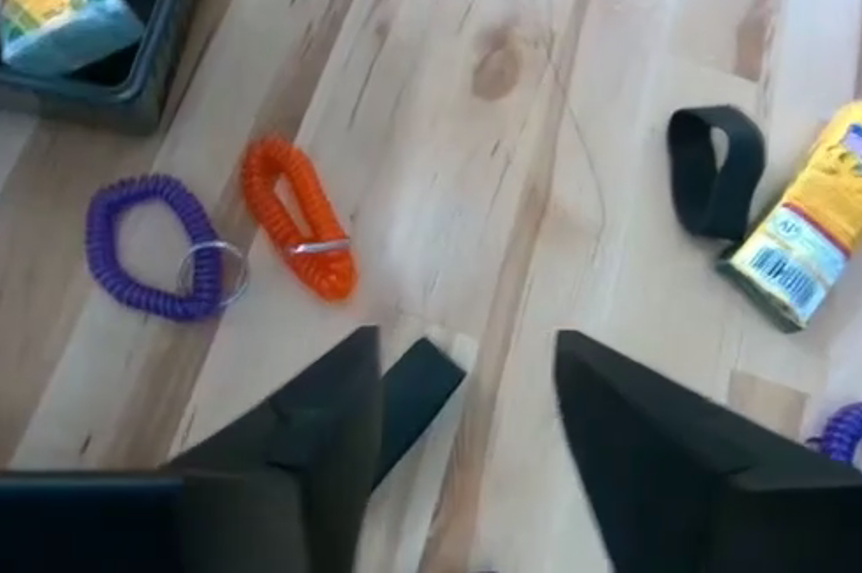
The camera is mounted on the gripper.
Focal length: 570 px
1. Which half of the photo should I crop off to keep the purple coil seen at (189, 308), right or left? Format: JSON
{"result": "right"}
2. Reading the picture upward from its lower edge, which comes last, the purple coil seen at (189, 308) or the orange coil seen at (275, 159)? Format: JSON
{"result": "the orange coil"}
